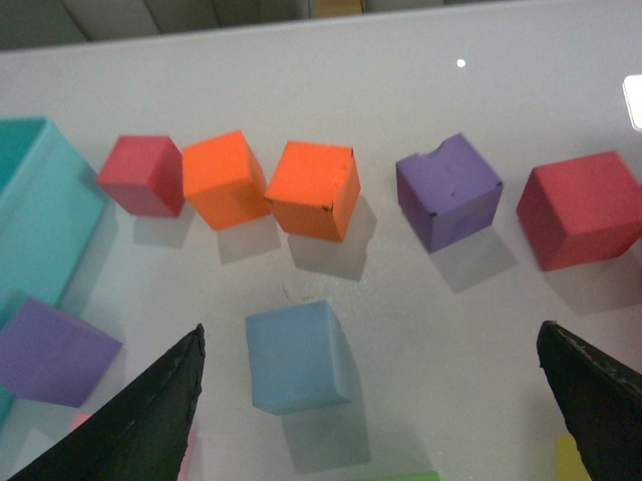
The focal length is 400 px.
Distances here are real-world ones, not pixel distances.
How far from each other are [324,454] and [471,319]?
152 millimetres

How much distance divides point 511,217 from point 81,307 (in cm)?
41.9

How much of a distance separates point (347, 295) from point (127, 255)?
23.9 cm

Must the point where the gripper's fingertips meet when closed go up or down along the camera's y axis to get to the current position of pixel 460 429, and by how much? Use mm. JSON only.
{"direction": "down", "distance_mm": 108}

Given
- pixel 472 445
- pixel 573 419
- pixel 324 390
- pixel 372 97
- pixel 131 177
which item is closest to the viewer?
pixel 573 419

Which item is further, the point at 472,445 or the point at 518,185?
the point at 518,185

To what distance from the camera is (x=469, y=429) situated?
0.28 m

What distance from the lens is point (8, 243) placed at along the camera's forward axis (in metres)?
0.34

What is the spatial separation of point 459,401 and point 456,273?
102 millimetres

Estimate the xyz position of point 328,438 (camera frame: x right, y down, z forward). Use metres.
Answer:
(0.005, 0.144, 0.296)

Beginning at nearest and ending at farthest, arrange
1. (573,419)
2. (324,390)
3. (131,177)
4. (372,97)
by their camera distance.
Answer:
(573,419) → (324,390) → (131,177) → (372,97)

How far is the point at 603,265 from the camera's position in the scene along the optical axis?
12.29 inches

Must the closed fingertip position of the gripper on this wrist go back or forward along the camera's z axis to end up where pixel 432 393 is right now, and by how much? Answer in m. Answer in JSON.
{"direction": "forward", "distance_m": 0.195}

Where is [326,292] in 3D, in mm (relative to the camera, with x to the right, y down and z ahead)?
(4, 41, 352)

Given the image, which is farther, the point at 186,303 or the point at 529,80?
the point at 529,80

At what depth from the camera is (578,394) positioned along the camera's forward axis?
0.09 m

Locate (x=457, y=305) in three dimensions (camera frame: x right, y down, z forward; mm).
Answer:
(110, 49, 323)

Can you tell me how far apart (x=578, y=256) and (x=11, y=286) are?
18.47 inches

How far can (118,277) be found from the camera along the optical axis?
0.41 metres

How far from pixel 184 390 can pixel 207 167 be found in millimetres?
302

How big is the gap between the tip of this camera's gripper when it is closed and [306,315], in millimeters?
175

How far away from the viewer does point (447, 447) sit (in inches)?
10.90

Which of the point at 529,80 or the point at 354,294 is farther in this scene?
the point at 529,80

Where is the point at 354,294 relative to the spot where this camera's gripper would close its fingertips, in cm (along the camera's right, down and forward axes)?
(2.1, 2.0, 24.5)

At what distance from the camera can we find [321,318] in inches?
10.62

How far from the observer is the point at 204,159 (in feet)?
1.20

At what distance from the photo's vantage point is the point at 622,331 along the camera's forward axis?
0.29m
